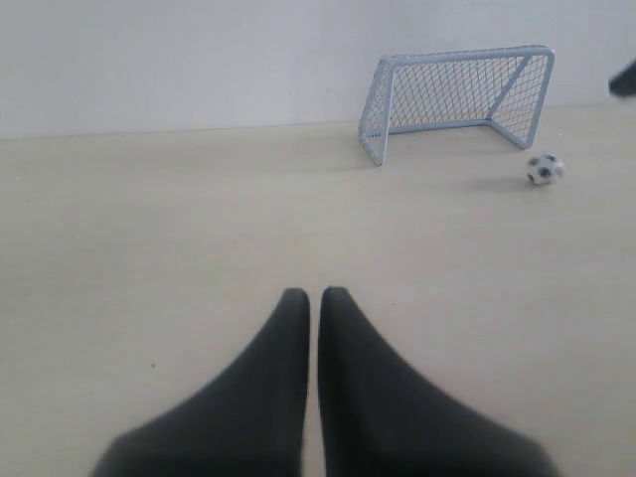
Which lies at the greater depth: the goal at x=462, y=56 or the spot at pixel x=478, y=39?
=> The spot at pixel x=478, y=39
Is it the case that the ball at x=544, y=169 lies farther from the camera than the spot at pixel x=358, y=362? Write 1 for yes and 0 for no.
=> 1
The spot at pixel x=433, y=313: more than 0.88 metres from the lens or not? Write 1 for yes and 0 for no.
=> 0
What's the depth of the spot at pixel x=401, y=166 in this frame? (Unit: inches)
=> 23.4 inches
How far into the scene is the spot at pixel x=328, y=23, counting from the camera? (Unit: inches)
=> 25.3 inches
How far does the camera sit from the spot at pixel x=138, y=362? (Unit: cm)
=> 35.0 centimetres
